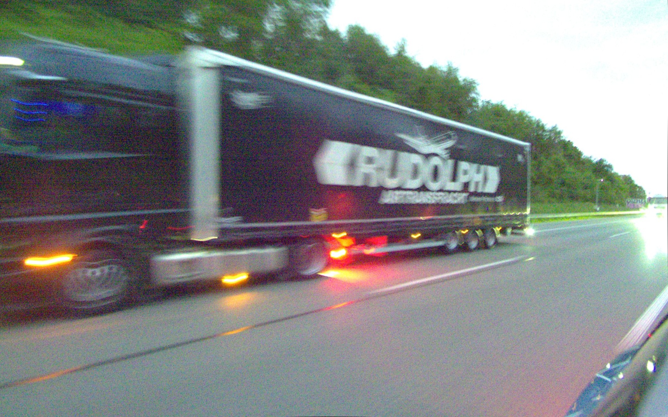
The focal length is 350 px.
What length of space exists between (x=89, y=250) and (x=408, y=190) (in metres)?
6.94

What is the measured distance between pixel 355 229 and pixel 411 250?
98.6 inches

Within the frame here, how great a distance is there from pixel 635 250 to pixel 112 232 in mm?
15382

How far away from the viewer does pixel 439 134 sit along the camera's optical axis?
9.95m

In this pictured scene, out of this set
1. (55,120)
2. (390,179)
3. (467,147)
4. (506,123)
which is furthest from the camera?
(506,123)

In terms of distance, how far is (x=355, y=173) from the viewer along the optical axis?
7.81m

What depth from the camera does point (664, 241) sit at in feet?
48.1

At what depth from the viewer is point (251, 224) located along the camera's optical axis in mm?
6104

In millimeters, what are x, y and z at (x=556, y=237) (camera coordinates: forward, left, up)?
(16549, -10891, -1518)

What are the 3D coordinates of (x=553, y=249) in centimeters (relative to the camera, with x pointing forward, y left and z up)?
(1210, -785, -152)

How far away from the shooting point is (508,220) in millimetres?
12846

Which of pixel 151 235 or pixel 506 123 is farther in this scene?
pixel 506 123

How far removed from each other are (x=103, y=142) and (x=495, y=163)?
38.1 ft

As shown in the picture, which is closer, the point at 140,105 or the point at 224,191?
the point at 140,105

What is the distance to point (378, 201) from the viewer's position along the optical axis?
8247mm

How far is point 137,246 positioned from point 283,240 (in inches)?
103

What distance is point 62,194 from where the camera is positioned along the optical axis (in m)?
4.57

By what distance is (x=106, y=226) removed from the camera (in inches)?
188

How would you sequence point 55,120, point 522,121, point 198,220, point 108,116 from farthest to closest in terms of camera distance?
point 522,121
point 108,116
point 55,120
point 198,220

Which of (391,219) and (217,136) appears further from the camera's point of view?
(391,219)

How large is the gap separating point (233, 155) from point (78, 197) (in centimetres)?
233

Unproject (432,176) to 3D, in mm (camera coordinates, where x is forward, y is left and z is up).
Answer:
(9788, -2936, 782)

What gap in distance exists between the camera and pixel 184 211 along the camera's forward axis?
5.40 metres
